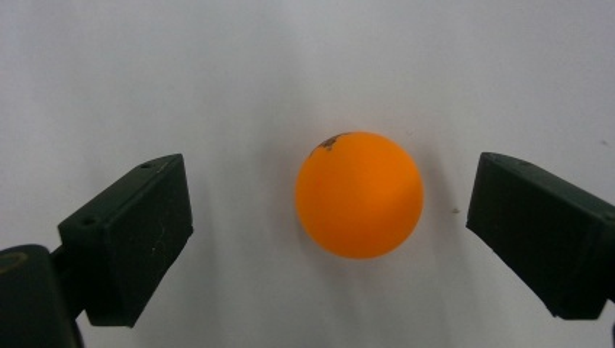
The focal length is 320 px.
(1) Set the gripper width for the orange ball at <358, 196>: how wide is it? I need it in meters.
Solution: roughly 0.038 m
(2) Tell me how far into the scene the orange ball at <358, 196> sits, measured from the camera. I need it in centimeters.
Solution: Roughly 8.7 cm.
